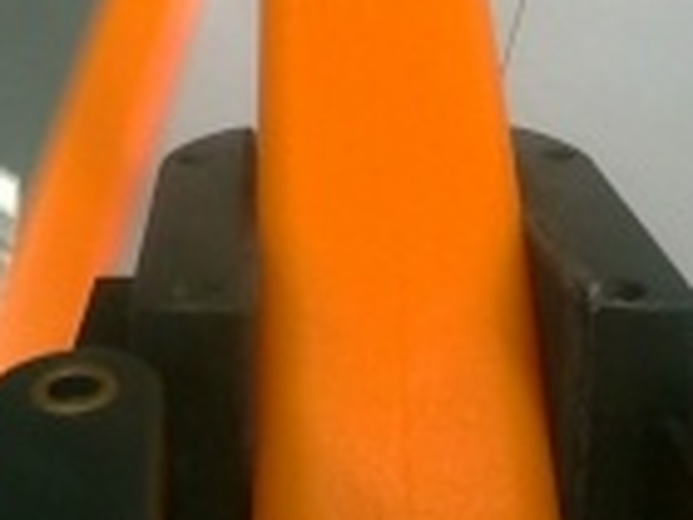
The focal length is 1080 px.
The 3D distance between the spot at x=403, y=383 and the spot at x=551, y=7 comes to 14.6 cm.
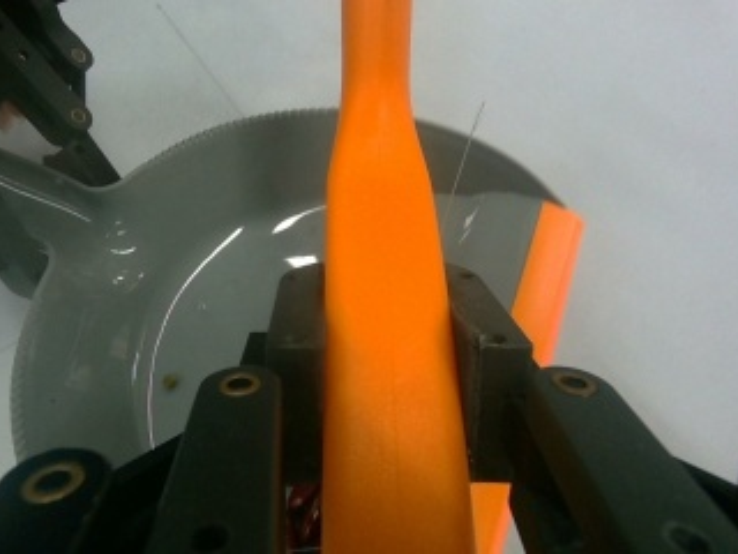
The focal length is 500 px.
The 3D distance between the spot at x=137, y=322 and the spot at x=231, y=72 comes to 15.1 cm.
